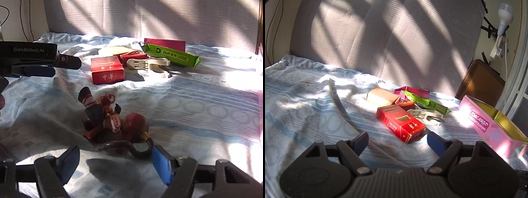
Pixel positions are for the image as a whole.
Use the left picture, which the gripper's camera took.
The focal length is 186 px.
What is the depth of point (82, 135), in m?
0.204
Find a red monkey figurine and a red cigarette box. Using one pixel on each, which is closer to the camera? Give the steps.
Red monkey figurine: pixel (113, 121), depth: about 17.5 cm
Red cigarette box: pixel (107, 70), depth: about 31.2 cm
Depths: 17.5 < 31.2
Answer: red monkey figurine
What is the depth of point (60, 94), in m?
0.285
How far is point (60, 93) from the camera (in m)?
0.288
